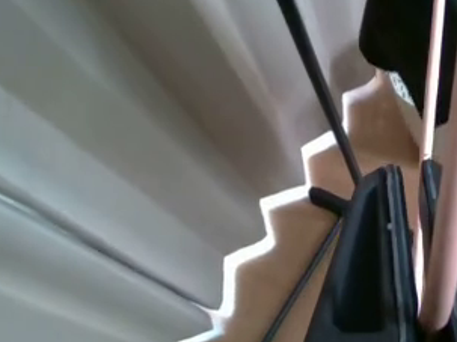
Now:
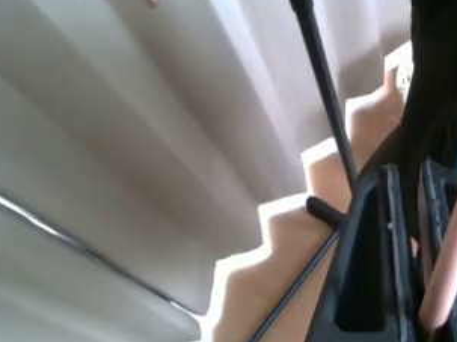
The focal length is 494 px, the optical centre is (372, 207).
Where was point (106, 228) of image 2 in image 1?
[114, 225]
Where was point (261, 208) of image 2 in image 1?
[263, 201]
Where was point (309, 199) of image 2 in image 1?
[312, 190]
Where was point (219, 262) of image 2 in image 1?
[226, 257]
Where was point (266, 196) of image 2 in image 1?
[266, 190]
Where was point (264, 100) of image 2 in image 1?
[254, 90]
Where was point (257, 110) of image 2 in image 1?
[248, 101]
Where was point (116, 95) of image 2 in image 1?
[111, 92]
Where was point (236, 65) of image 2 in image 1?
[222, 57]
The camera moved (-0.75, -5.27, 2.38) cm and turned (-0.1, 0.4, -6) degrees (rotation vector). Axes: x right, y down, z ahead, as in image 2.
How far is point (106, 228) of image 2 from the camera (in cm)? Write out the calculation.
In image 1: (114, 225)
Lens distortion: small
Without the rotation = (114, 225) rotated by (0.1, -0.4, 6) degrees = (109, 197)
Disparity in y = 197 - 228 = -31 px
Pixels from centre = 197 - 207 = -10 px
Depth = (focal length * move down - pixels from centre * move ahead) / disparity = (494 * (-5.27) - (-10) * 2.38) / (-31) = (-2603.38 - (-23.8)) / (-31) = -2579.58 / (-31) = 83.2 cm
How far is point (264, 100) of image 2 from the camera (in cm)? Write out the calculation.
In image 1: (254, 90)
Lens distortion: small
Without the rotation = (254, 90) rotated by (0.1, -0.4, 6) degrees = (263, 77)
Disparity in y = 77 - 100 = -23 px
Pixels from centre = 77 - 207 = -130 px
Depth = (focal length * move down - pixels from centre * move ahead) / disparity = (494 * (-5.27) - (-130) * 2.38) / (-23) = (-2603.38 - (-309.4)) / (-23) = -2293.98 / (-23) = 99.7 cm
